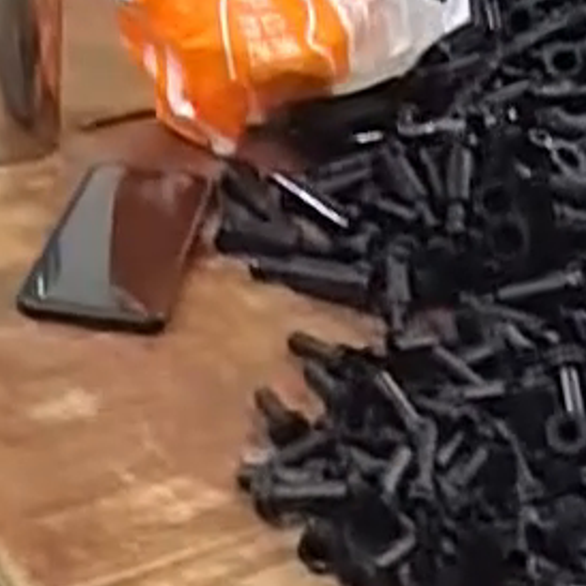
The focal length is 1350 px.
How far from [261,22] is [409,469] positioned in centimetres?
32.0

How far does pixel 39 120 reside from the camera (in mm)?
867

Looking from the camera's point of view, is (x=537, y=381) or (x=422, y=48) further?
(x=422, y=48)

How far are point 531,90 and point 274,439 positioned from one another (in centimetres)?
34.0

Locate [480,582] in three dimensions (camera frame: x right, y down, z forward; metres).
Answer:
(0.070, 0.109, 0.520)

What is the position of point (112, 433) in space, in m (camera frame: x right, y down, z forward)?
(-0.078, 0.060, 0.589)

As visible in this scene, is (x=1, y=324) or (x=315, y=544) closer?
(x=315, y=544)

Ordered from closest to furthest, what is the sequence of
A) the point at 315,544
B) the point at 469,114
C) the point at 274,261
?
the point at 315,544 < the point at 274,261 < the point at 469,114

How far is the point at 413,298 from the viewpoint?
2.304 feet

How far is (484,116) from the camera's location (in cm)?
79.6

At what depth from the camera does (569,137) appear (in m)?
0.763

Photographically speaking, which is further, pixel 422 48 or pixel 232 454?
pixel 422 48

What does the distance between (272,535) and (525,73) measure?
1.360 feet

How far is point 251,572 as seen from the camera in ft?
1.742

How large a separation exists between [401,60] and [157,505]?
0.386 metres

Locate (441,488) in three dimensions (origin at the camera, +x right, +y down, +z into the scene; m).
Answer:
(0.061, 0.080, 0.565)

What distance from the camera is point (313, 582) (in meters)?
0.525

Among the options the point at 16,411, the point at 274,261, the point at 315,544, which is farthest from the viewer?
the point at 274,261

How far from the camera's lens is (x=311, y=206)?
2.488ft

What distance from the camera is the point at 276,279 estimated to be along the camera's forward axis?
2.324 feet

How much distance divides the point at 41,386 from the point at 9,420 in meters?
0.026

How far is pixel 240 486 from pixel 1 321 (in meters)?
0.162

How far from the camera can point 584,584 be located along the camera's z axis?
523 millimetres
